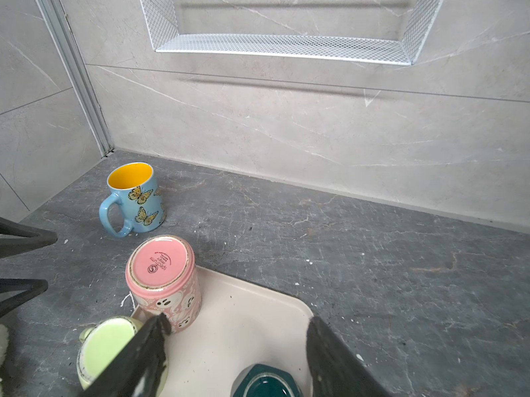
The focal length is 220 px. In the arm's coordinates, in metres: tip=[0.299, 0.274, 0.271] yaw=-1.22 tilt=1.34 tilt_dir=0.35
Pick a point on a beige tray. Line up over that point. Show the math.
Beige tray: at (241, 309)
Going straight down, the gripper lands: below the picture
Error right in the picture ~ 0.011 m
Error up in the picture ~ 0.126 m
Picture right, in the arm's axes = (cos(yaw), sin(yaw)) = (cos(-1.22), sin(-1.22)) = (0.344, -0.939)
Picture up, in the arm's axes = (-sin(yaw), cos(yaw)) = (0.939, 0.344)
Move = error right * picture right + error up * picture up = 0.011 * (0.344, -0.939) + 0.126 * (0.939, 0.344) = (0.122, 0.033) m
Target = tip + move = (0.299, 0.274) + (0.122, 0.033) = (0.421, 0.307) m
Length of the move = sqrt(0.122**2 + 0.033**2) = 0.126 m
Lined up already (within 0.02 m)? 0.126 >= 0.02, so no
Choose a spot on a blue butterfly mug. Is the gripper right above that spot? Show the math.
Blue butterfly mug: at (134, 199)
Going straight down, the gripper lands: below the picture
Error right in the picture ~ -0.183 m
Error up in the picture ~ 0.279 m
Picture right, in the arm's axes = (cos(yaw), sin(yaw)) = (cos(-1.22), sin(-1.22)) = (0.344, -0.939)
Picture up, in the arm's axes = (-sin(yaw), cos(yaw)) = (0.939, 0.344)
Move = error right * picture right + error up * picture up = -0.183 * (0.344, -0.939) + 0.279 * (0.939, 0.344) = (0.199, 0.268) m
Target = tip + move = (0.299, 0.274) + (0.199, 0.268) = (0.498, 0.542) m
Length of the move = sqrt(0.199**2 + 0.268**2) = 0.334 m
Lined up (within 0.02 m)? 0.334 >= 0.02, so no
